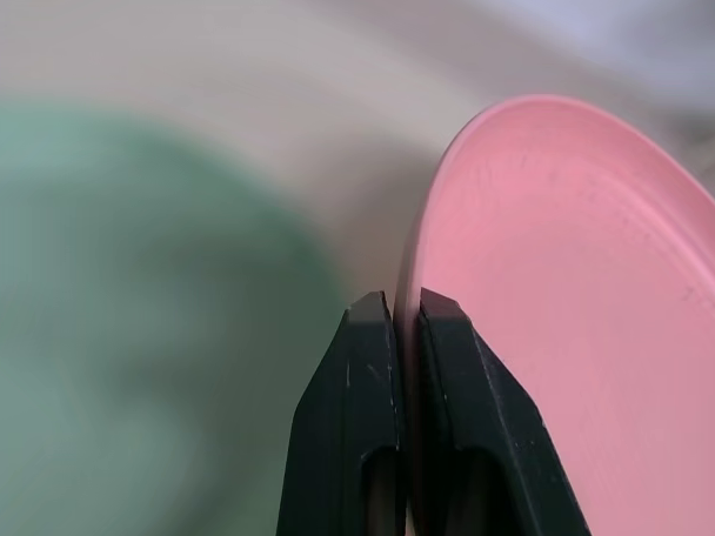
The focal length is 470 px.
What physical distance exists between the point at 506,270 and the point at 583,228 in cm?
5.3

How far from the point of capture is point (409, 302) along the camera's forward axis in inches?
3.36

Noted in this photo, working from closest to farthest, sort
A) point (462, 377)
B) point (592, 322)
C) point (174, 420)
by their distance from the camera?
1. point (462, 377)
2. point (174, 420)
3. point (592, 322)

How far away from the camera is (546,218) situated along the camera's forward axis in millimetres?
172

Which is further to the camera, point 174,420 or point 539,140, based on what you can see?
point 539,140

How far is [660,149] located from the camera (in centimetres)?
18.8

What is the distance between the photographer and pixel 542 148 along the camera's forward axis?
0.170m

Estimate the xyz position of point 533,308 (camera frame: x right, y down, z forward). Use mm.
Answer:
(57, 13, 150)

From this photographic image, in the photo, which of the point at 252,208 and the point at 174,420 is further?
the point at 252,208

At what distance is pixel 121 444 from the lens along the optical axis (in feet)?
0.392

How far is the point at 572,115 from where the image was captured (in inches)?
6.64

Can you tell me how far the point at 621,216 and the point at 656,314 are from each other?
0.138 feet

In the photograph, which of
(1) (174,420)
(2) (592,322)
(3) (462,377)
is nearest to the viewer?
(3) (462,377)

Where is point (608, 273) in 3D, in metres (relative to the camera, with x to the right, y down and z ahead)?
(0.098, 0.002, 0.181)

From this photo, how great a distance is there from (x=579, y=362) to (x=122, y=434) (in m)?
0.138

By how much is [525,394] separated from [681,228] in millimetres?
181

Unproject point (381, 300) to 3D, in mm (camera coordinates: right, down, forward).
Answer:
(4, 6, 86)

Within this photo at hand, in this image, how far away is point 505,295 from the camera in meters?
0.145

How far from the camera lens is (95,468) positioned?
0.376ft

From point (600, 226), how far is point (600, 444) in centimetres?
8.8

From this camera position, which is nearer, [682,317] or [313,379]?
[313,379]

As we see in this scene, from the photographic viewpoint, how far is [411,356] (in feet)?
0.264
